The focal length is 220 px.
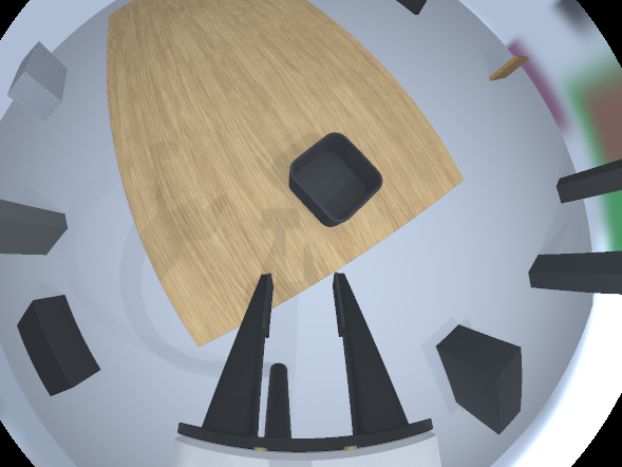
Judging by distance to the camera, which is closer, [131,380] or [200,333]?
[200,333]

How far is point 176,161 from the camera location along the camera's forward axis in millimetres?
409

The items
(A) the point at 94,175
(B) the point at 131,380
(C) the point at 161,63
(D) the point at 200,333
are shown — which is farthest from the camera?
(A) the point at 94,175

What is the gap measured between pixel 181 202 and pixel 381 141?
465 mm

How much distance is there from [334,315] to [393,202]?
752 millimetres

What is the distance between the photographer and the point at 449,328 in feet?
3.689

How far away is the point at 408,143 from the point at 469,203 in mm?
1086

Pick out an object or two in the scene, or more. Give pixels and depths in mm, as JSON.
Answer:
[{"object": "bin", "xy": [334, 179], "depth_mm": 444}]

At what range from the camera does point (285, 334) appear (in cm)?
100.8

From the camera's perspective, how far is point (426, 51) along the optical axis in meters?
1.306

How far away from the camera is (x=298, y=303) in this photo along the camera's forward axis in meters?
1.027

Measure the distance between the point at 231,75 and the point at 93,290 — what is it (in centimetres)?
143.1

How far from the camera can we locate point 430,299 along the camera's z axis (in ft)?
3.666

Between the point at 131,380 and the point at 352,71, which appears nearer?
the point at 352,71

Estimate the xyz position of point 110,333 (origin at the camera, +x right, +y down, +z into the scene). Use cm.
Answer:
(-121.5, 62.0, 86.3)

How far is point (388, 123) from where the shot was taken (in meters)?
0.477

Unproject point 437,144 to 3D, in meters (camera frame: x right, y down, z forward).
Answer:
(0.339, -0.235, 0.493)

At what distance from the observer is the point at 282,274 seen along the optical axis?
0.421m
